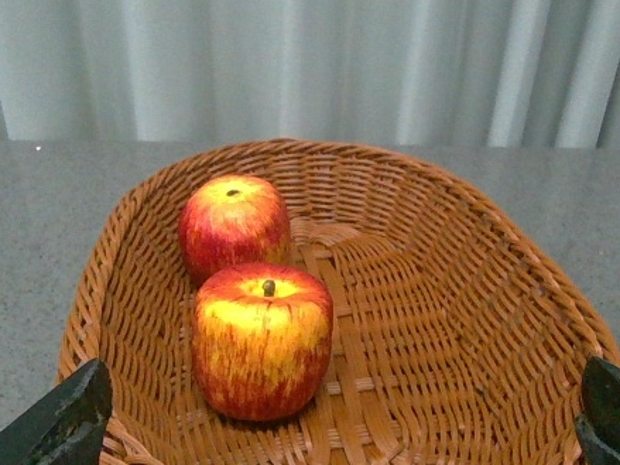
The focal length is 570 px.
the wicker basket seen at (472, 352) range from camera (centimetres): 31.5
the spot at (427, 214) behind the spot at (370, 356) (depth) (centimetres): 9.2
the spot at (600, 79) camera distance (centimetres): 63.9
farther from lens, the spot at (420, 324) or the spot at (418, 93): spot at (418, 93)
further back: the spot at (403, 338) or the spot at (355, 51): spot at (355, 51)
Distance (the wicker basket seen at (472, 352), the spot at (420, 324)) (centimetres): 3.7
